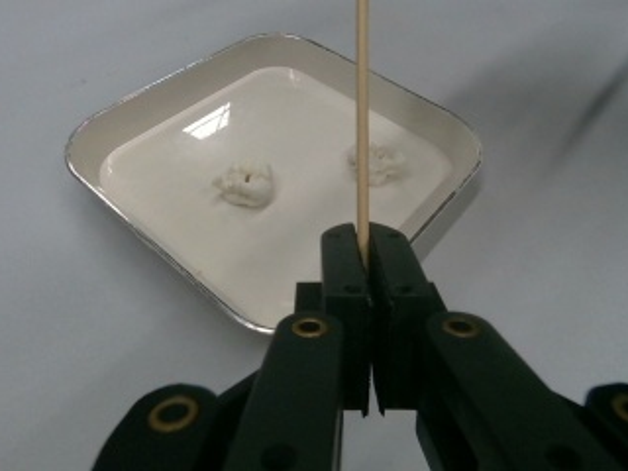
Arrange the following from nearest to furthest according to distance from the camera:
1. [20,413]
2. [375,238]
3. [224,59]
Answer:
[375,238], [20,413], [224,59]

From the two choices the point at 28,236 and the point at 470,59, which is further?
the point at 470,59

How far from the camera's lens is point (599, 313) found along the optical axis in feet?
0.568

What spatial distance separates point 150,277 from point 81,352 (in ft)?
0.117

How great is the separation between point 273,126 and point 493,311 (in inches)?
5.51

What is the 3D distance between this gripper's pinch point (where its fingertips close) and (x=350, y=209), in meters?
0.084

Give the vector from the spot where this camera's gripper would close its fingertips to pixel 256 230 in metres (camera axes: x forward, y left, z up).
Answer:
(0.071, 0.035, 0.010)

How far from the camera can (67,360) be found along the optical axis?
0.149 metres

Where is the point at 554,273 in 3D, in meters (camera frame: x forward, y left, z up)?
(0.184, -0.105, -0.017)

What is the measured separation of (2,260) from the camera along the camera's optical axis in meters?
0.170

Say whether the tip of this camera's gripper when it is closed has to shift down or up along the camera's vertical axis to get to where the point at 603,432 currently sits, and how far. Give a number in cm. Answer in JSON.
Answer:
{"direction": "down", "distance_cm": 1.8}

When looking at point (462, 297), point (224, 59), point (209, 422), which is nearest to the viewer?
point (209, 422)

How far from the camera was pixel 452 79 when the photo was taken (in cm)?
26.9

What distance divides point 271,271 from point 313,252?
20 mm

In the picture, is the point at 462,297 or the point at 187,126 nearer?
the point at 462,297

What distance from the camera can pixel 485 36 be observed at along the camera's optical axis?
30.5 cm

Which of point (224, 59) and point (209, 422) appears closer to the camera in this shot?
point (209, 422)

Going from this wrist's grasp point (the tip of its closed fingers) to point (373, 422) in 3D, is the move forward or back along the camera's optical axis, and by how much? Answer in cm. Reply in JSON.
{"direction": "forward", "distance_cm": 2.9}

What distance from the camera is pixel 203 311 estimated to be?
0.534 ft

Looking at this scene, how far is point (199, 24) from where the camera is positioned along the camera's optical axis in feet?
0.943

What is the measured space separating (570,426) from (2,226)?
21.0cm

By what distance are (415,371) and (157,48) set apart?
26.6 centimetres

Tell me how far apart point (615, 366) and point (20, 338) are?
220 mm

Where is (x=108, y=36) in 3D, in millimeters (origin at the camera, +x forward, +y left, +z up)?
(271, 131, 127)

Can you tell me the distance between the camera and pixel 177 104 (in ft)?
0.736

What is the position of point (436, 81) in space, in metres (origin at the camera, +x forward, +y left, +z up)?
(0.266, -0.077, 0.096)

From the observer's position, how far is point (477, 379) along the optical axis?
5.7 cm
